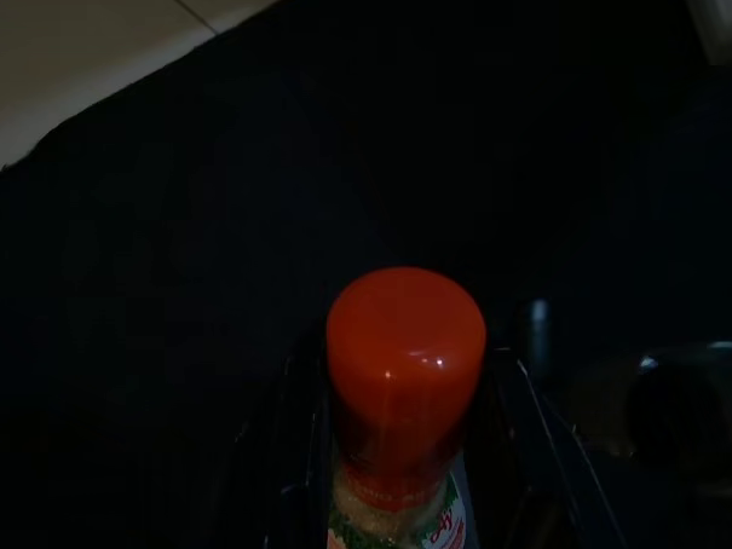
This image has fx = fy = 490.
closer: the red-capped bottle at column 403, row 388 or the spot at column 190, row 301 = red-capped bottle at column 403, row 388
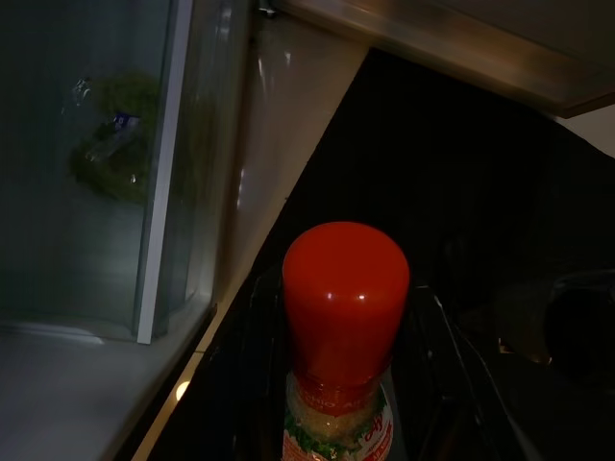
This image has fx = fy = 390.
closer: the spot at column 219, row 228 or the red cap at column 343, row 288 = red cap at column 343, row 288
